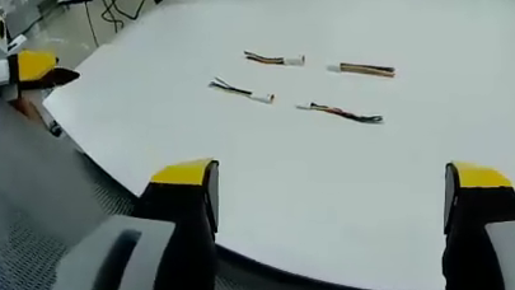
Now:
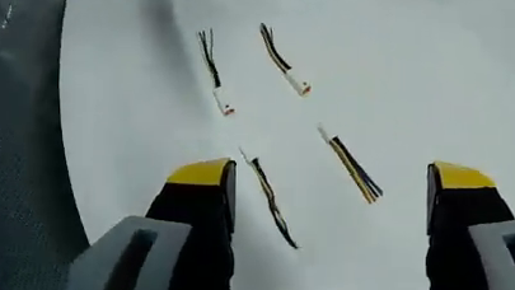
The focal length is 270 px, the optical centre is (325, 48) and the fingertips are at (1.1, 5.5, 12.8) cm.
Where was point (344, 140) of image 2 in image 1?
[349, 62]
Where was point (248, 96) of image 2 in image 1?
[275, 84]
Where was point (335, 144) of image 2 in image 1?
[346, 67]
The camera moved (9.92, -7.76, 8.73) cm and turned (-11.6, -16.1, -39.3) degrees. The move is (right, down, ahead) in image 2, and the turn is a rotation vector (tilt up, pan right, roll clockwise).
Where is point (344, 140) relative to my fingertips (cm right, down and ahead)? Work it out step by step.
In image 1: (349, 62)
Lens distortion: small
With the camera's turn undone = (349, 62) rotated by (11.6, 16.1, 39.3) degrees = (427, 50)
Disparity in y = 50 − 140 = -90 px
Pixels from centre = 50 − 48 = 2 px
Depth = (focal length × move down − pixels from centre × move ahead) / disparity = (270 × (-7.76) − 2 × 8.73) / (-90) = (-2095.2 − 17.46) / (-90) = -2112.66 / (-90) = 23.5 cm
Right of the camera ≈ 1.7 cm
Down from the camera ≈ 8.4 cm
From the fingertips = (right, down, depth) − fingertips = (1.7, 8.4, 23.5) − (1.1, 5.5, 12.8) = (0.6, 2.9, 10.7) cm
Between the fingers? no
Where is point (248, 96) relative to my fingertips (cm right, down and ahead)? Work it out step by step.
In image 1: (275, 84)
Lens distortion: small
With the camera's turn undone = (275, 84) rotated by (11.6, 16.1, 39.3) degrees = (353, 19)
Disparity in x = 353 − 248 = 105 px
Pixels from centre = 353 − 325 = 28 px
Depth = (focal length × move right − pixels from centre × move ahead) / disparity = (270 × 9.92 − 28 × 8.73) / 105 = (2678.4 − 244.44) / 105 = 2433.96 / 105 = 23.2 cm
Right of the camera ≈ -6.9 cm
Down from the camera ≈ 4.3 cm
From the fingertips = (right, down, depth) − fingertips = (-6.9, 4.3, 23.2) − (1.1, 5.5, 12.8) = (-8.0, -1.2, 10.4) cm
Between the fingers? no
